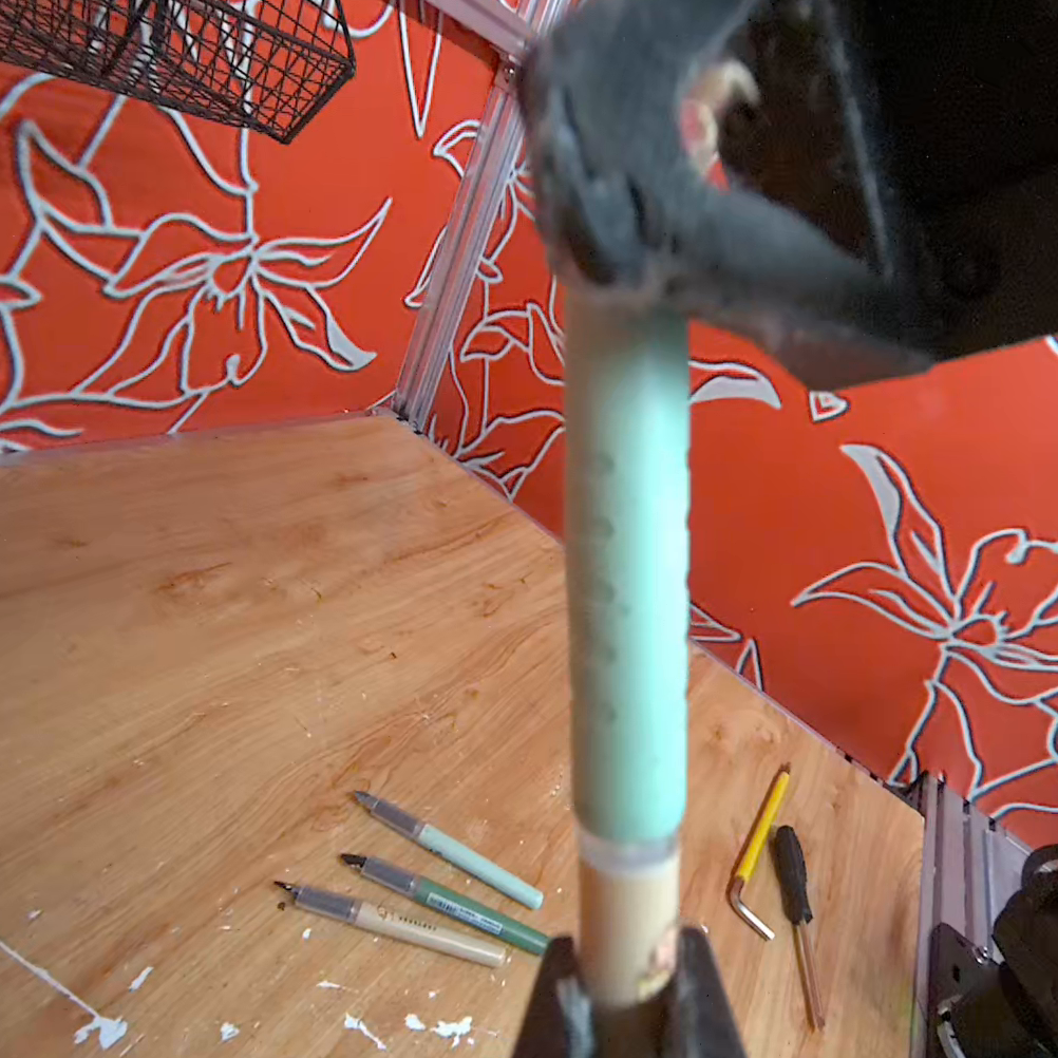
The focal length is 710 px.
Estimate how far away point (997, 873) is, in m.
0.67
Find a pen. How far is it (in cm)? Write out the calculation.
Position in the image: (422, 834)
Endpoints: (354, 793), (542, 904)
Size in the image = √((542 − 354)² + (904 − 793)²) = 218 px
Actual size ≈ 12.6 cm
Distance = focal length × actual size / size in the image = 710 × 12.6 / 218 = 41.0 cm
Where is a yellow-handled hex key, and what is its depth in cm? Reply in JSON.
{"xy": [775, 794], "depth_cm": 59.4}
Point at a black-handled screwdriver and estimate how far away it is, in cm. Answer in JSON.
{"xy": [789, 861], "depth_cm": 53.2}
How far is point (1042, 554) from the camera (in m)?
0.67
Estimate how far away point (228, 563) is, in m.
0.53
